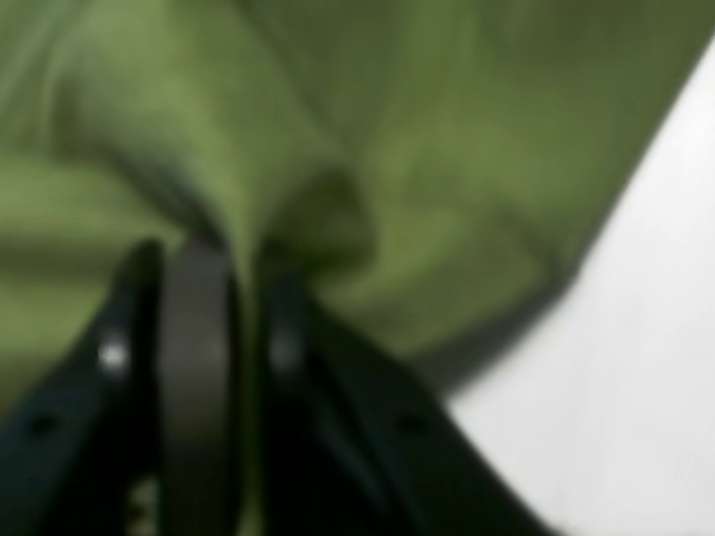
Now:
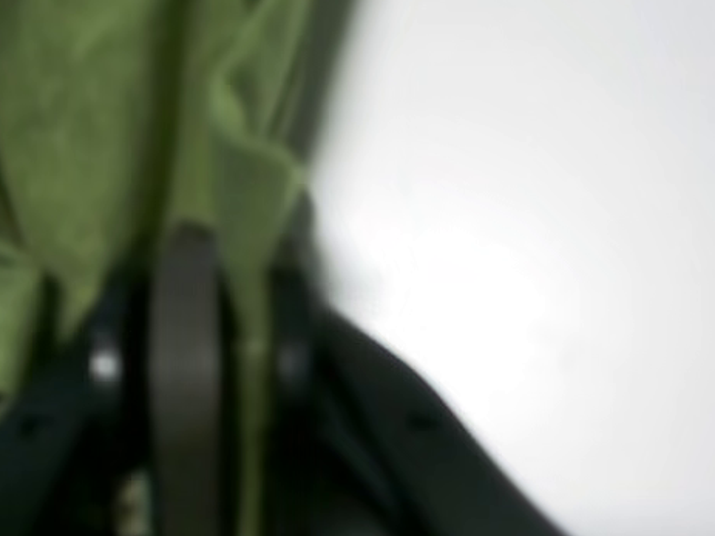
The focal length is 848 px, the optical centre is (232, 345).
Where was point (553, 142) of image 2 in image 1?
out of view
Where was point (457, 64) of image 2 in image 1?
out of view
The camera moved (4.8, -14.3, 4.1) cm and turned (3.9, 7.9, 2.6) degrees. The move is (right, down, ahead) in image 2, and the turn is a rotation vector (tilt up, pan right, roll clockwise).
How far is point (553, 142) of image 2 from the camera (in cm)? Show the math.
Same point in image 1: out of view, so can't triangulate
Estimated depth ~ 11.3 cm
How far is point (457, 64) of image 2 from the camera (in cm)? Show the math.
Same point in image 1: out of view, so can't triangulate
Estimated depth ~ 11.7 cm
